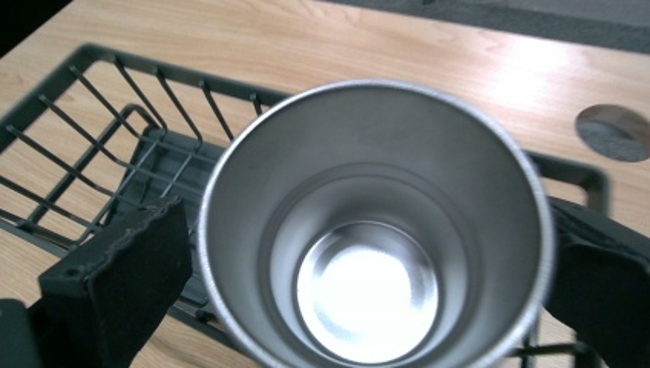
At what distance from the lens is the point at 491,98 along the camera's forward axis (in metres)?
0.25

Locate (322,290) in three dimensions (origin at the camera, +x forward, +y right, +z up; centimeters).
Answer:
(12.8, -0.1, -4.1)

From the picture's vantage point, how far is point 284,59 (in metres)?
0.30

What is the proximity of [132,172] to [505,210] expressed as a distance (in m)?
0.19

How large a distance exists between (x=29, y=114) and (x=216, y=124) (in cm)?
12.5

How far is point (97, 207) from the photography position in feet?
0.79

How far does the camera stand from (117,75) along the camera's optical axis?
0.31 m

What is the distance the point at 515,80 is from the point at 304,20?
0.20 m

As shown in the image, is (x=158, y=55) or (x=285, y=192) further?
(x=158, y=55)

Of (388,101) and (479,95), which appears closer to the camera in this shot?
(388,101)

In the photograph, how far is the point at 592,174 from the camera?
10.2 cm

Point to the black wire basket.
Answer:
(115, 131)

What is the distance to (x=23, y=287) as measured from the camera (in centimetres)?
21.7

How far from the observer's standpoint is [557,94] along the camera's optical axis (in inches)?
9.66

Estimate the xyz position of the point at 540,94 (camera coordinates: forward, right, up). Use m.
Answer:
(0.247, 0.161, 0.067)

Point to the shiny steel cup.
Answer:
(374, 230)

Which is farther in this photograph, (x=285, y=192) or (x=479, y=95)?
(x=479, y=95)

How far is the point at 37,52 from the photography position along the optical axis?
1.132 ft

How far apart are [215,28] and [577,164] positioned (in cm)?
33.3
